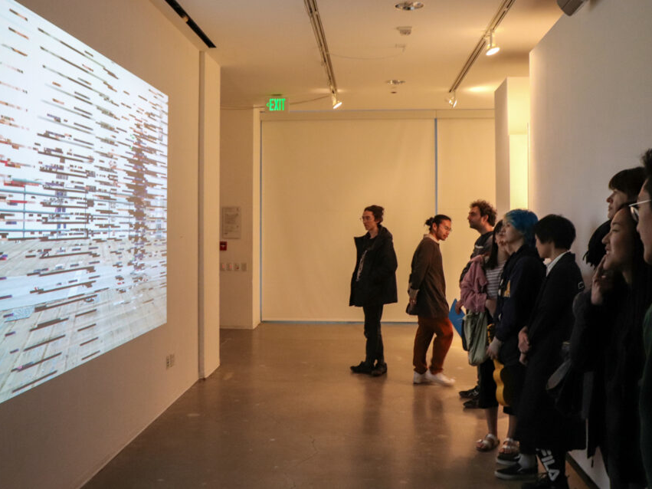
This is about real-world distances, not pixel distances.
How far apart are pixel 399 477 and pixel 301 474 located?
22.8 inches

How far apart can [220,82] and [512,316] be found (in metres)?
4.75

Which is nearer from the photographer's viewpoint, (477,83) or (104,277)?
(104,277)

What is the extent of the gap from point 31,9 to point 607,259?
2.73 m

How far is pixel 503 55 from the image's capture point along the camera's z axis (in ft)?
21.6

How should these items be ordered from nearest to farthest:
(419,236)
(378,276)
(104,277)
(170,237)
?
(104,277) < (170,237) < (378,276) < (419,236)

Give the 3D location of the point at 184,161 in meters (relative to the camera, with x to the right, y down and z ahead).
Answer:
(-1.25, -0.73, 5.48)

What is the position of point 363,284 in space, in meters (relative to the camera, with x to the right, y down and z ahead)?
(0.37, 0.40, 6.29)

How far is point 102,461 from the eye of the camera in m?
3.80

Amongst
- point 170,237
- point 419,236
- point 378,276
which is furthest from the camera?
point 419,236

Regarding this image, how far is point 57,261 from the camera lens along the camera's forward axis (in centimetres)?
312

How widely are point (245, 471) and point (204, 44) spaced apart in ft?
13.1

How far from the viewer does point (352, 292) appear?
6.56 metres

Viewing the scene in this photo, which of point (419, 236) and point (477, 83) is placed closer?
point (477, 83)

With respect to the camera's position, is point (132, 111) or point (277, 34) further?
point (277, 34)

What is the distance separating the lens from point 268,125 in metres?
9.97

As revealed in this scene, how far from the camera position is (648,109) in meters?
3.06

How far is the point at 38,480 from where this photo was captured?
3.01m

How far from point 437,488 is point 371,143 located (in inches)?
277

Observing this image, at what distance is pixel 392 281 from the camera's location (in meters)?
6.31

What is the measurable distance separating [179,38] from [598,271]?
13.9 ft

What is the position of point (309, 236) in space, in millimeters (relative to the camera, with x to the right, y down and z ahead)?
(-257, -127, 9943)

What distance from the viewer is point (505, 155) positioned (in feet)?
21.5
